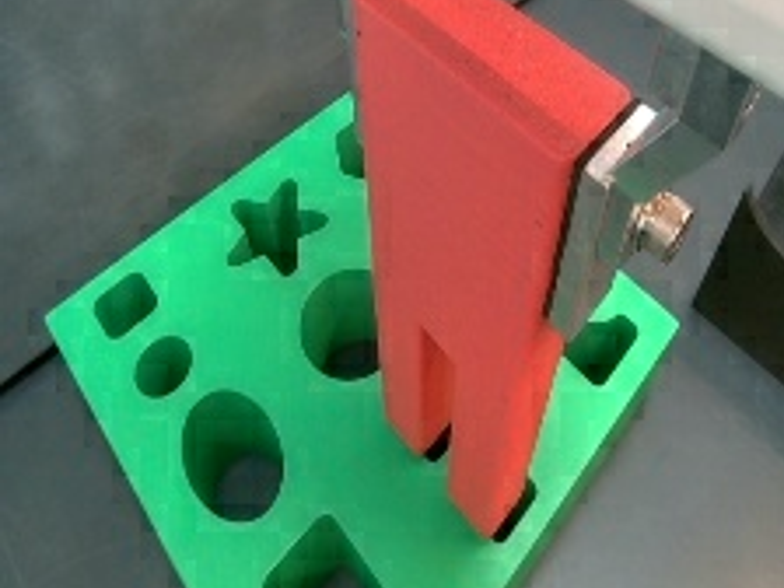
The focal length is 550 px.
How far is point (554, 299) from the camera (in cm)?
13.1
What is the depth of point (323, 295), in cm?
29.5
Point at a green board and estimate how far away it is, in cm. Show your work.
Position in the image: (239, 334)
Edges: (95, 281), (528, 565)
Size in the image = √((528 - 95)² + (565 - 281)²) = 518 px
Real size ≈ 24.3 cm
Depth = focal length × real size / size in the image = 550 × 24.3 / 518 = 25.8 cm
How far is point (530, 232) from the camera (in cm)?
12.0
